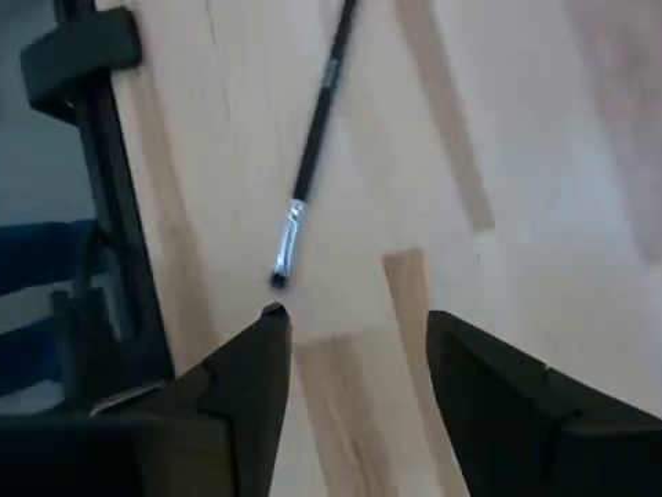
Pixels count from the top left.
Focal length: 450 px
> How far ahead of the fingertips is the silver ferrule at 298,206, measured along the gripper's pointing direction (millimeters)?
76
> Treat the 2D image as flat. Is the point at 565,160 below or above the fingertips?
above
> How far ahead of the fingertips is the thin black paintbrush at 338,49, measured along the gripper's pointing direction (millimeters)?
94
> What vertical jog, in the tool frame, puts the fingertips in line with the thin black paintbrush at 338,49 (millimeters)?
up: 68
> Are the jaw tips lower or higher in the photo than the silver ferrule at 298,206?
lower
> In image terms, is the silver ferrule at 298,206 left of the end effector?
yes
